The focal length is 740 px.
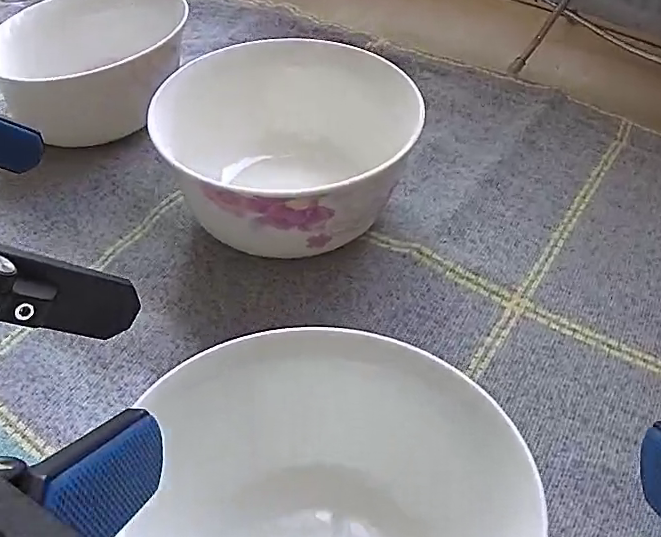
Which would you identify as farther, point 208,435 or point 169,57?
point 169,57

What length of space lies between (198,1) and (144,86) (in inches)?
6.61

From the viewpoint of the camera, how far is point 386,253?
12.15 inches

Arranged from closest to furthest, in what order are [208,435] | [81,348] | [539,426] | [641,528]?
[208,435], [641,528], [539,426], [81,348]

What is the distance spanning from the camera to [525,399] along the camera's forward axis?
258 millimetres

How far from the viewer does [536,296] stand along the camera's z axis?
0.29 metres

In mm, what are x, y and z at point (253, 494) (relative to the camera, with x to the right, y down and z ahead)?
(-23, 65, 208)

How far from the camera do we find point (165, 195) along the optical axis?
335mm

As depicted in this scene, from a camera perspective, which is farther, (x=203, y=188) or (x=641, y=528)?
(x=203, y=188)

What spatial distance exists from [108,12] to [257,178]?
14.7 centimetres

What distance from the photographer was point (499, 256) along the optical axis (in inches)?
12.17

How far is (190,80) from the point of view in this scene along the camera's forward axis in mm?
315

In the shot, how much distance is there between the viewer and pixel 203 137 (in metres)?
0.32

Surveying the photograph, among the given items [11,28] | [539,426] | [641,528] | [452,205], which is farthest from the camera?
[11,28]

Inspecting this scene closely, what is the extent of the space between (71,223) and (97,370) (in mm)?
86

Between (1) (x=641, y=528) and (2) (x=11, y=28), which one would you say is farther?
(2) (x=11, y=28)

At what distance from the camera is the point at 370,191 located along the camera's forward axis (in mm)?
272

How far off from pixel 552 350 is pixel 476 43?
242 mm

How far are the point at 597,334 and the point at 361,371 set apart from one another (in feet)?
0.42

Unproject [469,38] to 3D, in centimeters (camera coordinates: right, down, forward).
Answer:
(8.6, -14.5, 44.9)

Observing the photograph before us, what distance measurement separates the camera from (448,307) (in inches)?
11.38

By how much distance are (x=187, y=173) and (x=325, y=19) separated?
0.25 meters

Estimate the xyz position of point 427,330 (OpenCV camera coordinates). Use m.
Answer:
(0.037, 0.024, 0.282)
